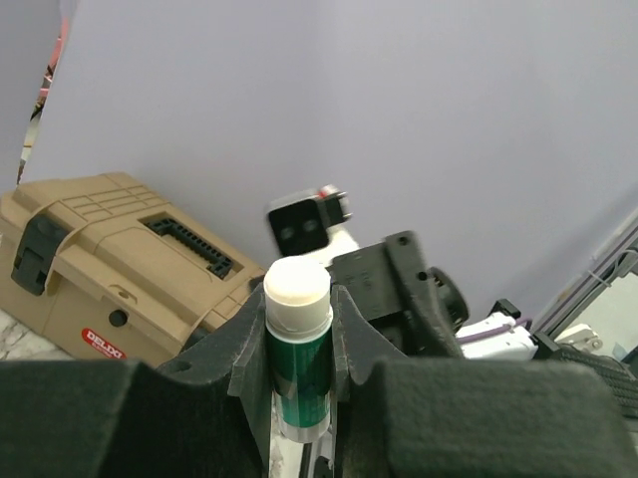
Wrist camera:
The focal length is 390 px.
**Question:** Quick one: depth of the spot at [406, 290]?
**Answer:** about 23.2 centimetres

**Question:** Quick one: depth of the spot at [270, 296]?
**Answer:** about 10.0 centimetres

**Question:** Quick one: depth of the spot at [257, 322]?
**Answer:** about 10.4 centimetres

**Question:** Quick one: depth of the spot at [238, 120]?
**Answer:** about 70.4 centimetres

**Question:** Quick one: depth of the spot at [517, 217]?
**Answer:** about 71.6 centimetres

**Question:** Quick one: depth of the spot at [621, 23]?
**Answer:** about 58.9 centimetres

